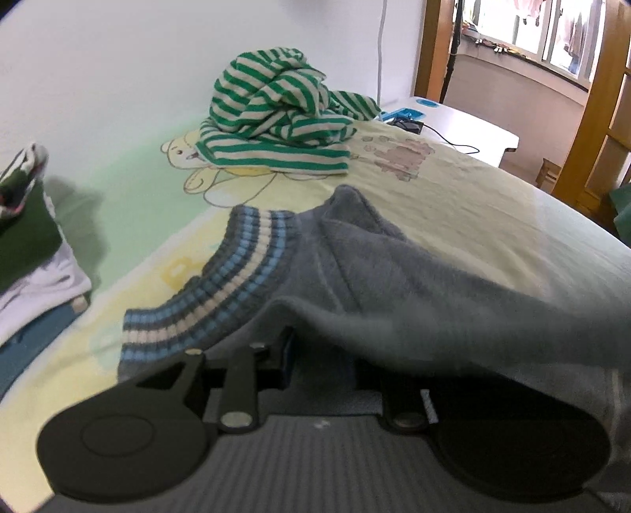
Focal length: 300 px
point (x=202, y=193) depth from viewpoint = 0.296 meters
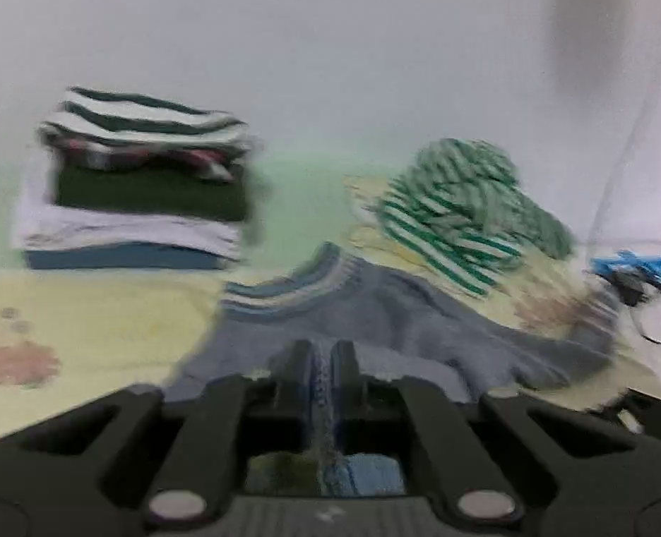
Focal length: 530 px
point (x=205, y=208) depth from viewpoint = 0.526 meters
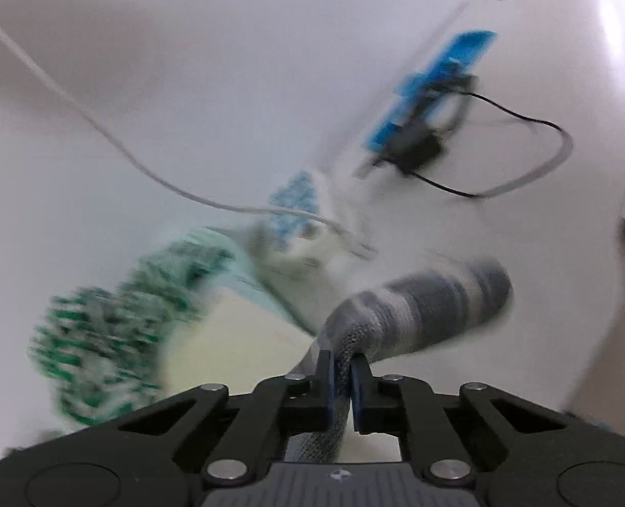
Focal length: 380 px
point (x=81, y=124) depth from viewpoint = 0.433 meters
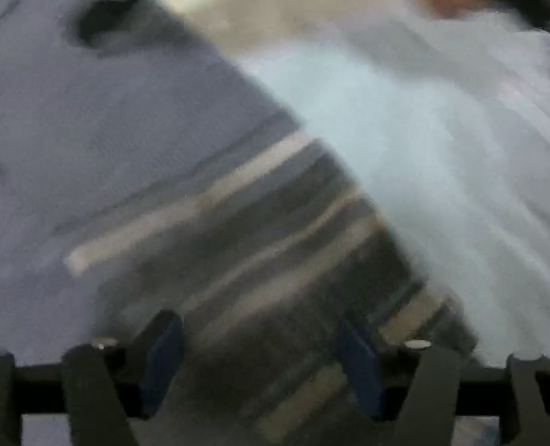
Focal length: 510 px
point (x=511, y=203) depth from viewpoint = 0.233 meters
